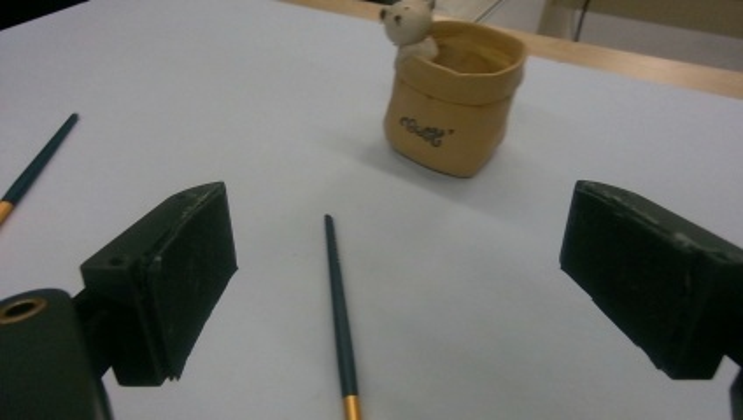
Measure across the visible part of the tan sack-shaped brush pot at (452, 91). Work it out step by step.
Actual size ≈ 7.3 cm
Edges: (395, 78), (507, 113)
Size in the image = sqrt((507 - 395)^2 + (113 - 78)^2) = 117 px
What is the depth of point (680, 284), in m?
0.066
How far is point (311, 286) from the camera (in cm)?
20.7
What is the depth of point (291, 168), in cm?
27.4
